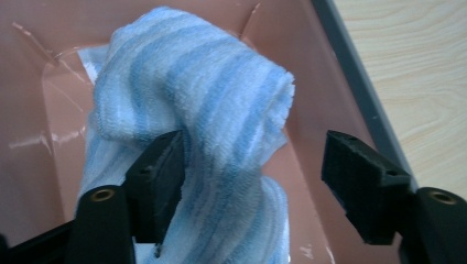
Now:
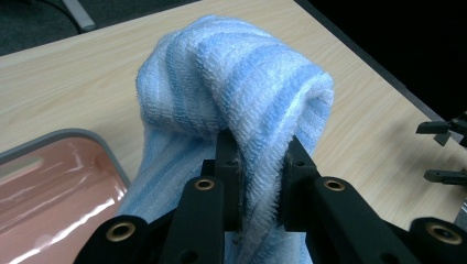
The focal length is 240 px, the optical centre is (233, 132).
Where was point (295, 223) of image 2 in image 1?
on the gripper
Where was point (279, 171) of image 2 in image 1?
moved
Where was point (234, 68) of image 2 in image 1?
moved
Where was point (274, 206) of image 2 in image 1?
moved
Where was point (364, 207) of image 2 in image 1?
on the gripper
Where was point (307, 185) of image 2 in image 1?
on the gripper
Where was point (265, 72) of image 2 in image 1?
moved
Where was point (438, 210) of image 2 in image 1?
out of view
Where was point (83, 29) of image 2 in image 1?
out of view
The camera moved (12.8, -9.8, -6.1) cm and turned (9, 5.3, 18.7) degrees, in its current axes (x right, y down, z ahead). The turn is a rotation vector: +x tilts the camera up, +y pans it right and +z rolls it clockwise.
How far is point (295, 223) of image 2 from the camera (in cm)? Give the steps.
Match in image 1: it moves with the camera, so can't triangulate
Estimated depth ≈ 8.1 cm
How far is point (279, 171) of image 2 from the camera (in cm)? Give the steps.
Match in image 1: it moved, so can't triangulate
Estimated depth ≈ 8.5 cm
